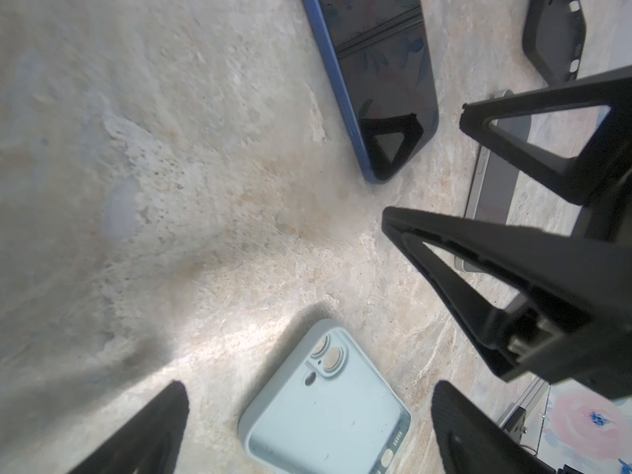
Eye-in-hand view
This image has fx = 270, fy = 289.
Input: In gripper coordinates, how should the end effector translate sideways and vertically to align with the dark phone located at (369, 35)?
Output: The gripper should go 3.1 cm to the right and 11.4 cm up.
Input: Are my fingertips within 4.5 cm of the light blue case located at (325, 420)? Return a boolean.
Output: False
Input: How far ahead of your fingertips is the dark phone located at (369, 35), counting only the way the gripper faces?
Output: 9.4 cm from the fingertips.
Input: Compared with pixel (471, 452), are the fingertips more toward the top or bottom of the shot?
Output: The fingertips are closer to the top edge than pixel (471, 452).
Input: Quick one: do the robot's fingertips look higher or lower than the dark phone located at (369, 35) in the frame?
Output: The robot's fingertips are lower in the frame.
